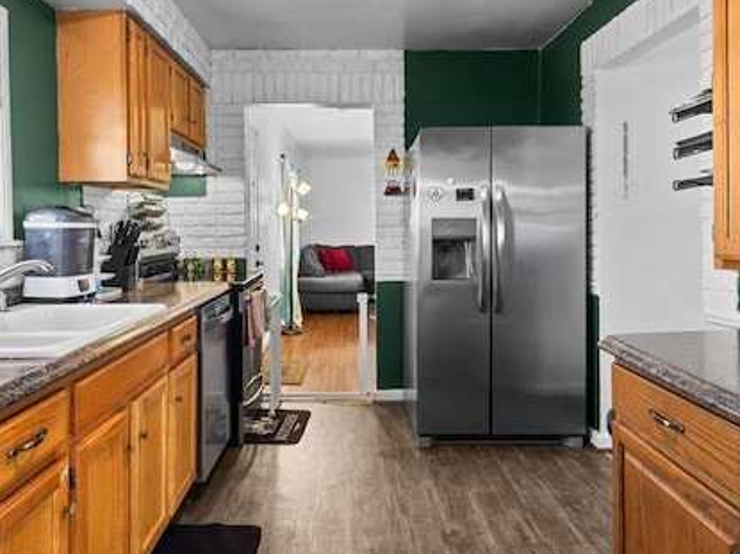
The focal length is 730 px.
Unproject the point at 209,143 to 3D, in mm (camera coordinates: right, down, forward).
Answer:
(-1101, -919, 4973)

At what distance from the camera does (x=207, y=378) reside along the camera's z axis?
10.9ft

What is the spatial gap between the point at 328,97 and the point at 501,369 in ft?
7.30

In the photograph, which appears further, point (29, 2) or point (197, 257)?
point (197, 257)

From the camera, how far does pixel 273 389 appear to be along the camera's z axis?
4.59 metres

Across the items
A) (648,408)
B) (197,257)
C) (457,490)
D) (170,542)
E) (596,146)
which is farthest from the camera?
(197,257)

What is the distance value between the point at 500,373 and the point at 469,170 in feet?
3.72

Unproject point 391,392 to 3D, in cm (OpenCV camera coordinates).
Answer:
(15, 81, 511)

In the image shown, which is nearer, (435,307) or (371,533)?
(371,533)

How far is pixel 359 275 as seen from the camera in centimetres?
1020

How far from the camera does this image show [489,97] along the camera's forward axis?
5005 millimetres

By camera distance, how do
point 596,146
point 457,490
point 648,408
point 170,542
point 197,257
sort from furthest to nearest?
1. point 197,257
2. point 596,146
3. point 457,490
4. point 170,542
5. point 648,408

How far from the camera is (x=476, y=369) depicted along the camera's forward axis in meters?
4.04

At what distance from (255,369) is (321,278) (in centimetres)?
551

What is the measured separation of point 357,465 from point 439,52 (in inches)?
113

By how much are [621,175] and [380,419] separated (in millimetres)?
2056

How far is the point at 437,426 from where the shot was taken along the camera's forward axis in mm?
4062

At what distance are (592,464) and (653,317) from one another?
0.88 m

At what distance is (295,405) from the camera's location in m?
4.94

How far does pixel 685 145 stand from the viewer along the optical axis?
2.55 m

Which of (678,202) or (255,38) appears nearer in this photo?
(678,202)

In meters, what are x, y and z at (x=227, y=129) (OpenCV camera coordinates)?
(-0.98, -1.02, 5.00)

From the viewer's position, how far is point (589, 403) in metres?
4.15
